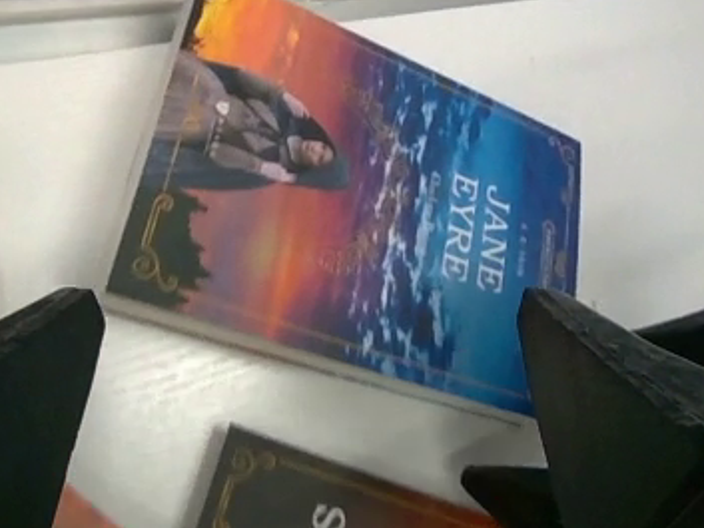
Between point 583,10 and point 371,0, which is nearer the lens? point 371,0
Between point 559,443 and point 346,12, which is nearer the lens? point 559,443
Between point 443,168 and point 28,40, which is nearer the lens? point 28,40
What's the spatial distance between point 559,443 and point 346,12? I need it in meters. about 0.293 m
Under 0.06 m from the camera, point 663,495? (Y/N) N
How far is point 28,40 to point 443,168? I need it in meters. about 0.182 m
